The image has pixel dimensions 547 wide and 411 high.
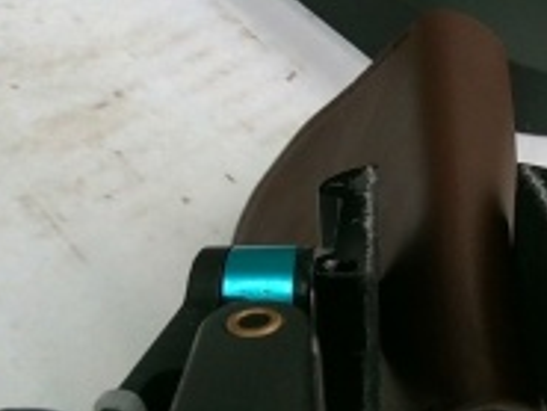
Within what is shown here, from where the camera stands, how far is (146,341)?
16.9 centimetres

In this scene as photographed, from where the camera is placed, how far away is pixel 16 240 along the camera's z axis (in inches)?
7.29

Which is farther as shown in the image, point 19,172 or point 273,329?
point 19,172

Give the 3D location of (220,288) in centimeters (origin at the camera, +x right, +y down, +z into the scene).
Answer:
(-0.7, 1.1, 8.7)

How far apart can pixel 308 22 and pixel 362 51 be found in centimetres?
2.5

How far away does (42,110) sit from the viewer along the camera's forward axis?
215 mm

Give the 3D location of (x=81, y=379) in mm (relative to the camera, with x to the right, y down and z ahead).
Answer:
(-45, 42, 162)

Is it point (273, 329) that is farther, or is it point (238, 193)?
point (238, 193)

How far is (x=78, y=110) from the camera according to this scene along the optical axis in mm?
216

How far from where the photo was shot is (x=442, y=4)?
26.8cm

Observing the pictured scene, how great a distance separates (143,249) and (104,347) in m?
0.03

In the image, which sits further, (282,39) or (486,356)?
(282,39)

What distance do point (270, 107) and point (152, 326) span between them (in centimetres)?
8.8

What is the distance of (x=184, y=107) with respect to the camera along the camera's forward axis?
0.22 metres

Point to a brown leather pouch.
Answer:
[436,170]

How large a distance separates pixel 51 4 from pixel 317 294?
0.20m

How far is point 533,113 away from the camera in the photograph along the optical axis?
22.0 centimetres

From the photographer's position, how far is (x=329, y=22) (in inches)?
9.94
